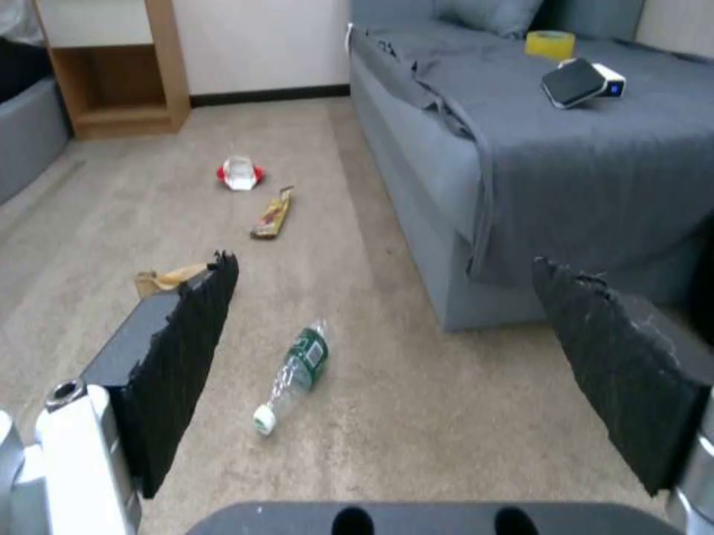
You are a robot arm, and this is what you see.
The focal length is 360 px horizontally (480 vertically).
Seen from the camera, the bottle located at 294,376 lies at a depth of 605 millimeters.
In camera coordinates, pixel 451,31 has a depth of 1263 millimeters.
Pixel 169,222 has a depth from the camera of 1044 millimeters.
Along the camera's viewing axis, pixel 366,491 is 521 millimeters out.
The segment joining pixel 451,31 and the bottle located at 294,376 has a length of 1093 millimeters.
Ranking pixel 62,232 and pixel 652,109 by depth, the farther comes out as pixel 62,232.
